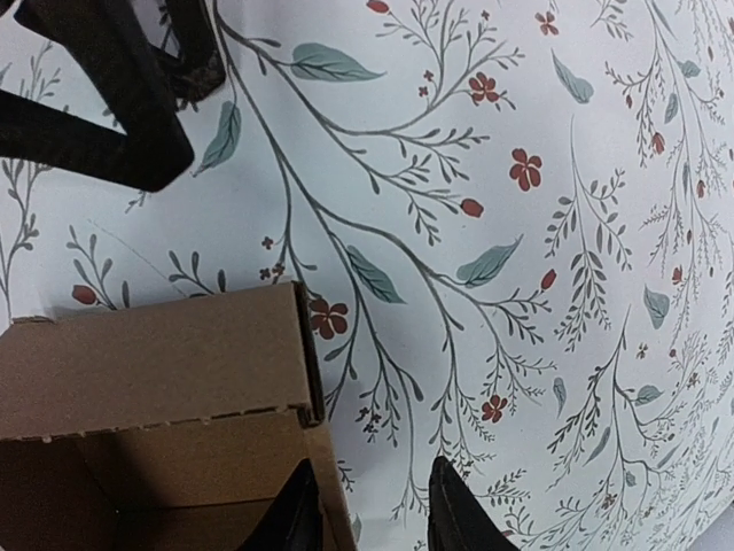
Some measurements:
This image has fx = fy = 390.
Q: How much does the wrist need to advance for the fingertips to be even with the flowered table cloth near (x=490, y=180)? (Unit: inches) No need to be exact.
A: 3 inches.
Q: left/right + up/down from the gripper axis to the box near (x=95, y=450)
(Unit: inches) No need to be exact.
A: Left: 4 inches; down: 1 inch.
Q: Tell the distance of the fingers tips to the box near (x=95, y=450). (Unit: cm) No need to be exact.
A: 12 centimetres.
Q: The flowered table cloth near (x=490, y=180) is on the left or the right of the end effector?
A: Right.
